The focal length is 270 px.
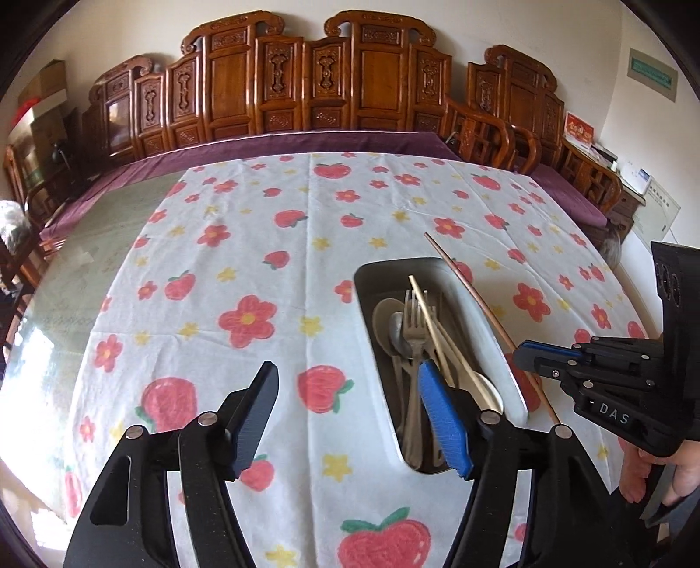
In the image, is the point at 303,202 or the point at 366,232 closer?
the point at 366,232

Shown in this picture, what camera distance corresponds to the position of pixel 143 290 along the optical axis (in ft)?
1.009

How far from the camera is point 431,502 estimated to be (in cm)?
17.9

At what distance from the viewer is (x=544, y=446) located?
60 millimetres

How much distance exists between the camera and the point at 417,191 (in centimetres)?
49.3

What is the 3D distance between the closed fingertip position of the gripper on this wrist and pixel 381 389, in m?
0.078

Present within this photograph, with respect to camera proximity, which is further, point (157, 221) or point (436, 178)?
point (436, 178)

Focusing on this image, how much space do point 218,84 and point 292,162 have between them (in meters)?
0.893

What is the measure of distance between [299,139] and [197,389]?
41.16 inches

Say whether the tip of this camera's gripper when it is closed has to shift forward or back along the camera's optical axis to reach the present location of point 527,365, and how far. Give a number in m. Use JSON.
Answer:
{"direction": "forward", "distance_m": 0.029}

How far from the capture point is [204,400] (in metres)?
0.228

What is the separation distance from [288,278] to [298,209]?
15.7cm

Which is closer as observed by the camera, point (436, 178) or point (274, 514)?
point (274, 514)

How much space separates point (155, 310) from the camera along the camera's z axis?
0.949 feet

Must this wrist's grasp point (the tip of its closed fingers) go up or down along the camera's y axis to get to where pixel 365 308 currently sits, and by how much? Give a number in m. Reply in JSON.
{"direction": "up", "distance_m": 0.023}

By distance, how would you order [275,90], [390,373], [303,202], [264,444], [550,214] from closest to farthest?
[264,444] → [390,373] → [303,202] → [550,214] → [275,90]

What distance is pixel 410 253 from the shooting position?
1.225 ft

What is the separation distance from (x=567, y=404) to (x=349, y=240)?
1.232 feet

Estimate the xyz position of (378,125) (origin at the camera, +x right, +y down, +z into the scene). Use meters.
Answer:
(0.136, -0.808, 1.074)

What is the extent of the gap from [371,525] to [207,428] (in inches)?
7.49

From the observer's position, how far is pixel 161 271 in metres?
0.332

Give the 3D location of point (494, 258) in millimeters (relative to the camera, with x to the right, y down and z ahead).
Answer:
(230, -63, 382)

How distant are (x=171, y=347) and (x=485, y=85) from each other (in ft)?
5.242

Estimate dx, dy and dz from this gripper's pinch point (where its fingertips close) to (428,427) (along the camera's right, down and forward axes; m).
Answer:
(0.069, 0.078, 0.077)

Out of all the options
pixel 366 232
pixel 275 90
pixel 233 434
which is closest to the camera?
pixel 233 434

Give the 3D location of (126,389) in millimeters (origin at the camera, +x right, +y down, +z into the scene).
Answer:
(-259, 106, 218)

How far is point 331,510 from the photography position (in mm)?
175
